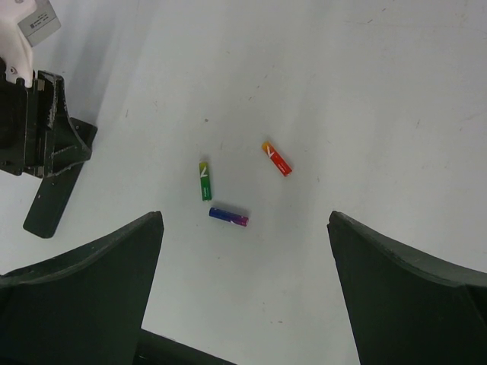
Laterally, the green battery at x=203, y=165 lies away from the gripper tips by 47 mm to the left.
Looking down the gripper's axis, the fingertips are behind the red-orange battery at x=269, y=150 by 149 mm.
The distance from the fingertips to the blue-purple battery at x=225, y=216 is 174 mm.
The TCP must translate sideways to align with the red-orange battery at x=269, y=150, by 26 mm to the right.
